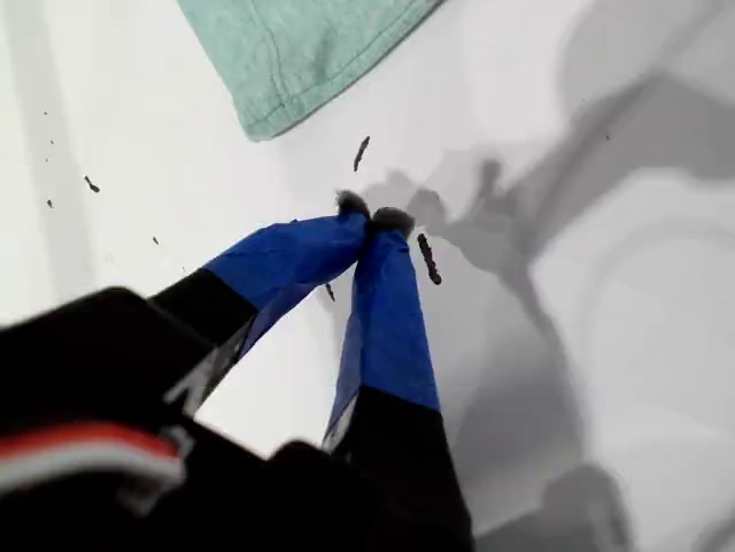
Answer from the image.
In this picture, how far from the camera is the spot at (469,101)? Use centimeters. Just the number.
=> 18
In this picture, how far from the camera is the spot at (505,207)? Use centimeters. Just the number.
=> 18
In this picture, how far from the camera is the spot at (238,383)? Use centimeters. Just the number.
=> 25
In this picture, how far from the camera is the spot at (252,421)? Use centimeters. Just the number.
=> 25
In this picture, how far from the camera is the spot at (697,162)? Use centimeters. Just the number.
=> 16
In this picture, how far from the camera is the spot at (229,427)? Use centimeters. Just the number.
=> 26
